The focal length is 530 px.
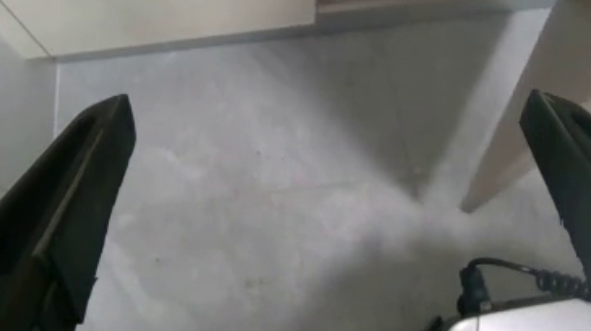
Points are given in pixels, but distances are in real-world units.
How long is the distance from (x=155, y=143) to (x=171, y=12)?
0.229 m

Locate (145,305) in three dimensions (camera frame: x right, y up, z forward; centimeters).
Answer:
(-21.3, -19.8, 76.1)

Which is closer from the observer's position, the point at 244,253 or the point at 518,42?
the point at 244,253

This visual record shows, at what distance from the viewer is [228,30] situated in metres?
0.761

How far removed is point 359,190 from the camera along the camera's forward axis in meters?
0.818

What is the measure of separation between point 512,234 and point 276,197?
0.354 m

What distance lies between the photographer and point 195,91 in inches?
34.06

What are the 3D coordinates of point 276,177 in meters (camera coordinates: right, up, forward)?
(-0.029, -0.018, 0.825)

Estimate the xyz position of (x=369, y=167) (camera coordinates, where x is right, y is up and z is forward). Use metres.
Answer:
(0.114, -0.003, 0.831)

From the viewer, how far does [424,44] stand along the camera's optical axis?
2.924 ft

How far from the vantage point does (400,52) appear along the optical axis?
34.88 inches

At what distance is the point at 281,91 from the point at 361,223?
0.248 meters

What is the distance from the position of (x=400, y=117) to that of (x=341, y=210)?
182mm

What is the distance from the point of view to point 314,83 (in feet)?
2.856

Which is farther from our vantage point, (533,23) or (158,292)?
(533,23)

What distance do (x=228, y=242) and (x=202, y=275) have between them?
0.059m

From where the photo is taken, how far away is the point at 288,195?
81.5 centimetres

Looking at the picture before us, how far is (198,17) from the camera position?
717 millimetres

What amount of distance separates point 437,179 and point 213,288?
37.3 centimetres

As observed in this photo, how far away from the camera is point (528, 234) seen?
792mm

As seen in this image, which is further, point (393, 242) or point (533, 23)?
point (533, 23)
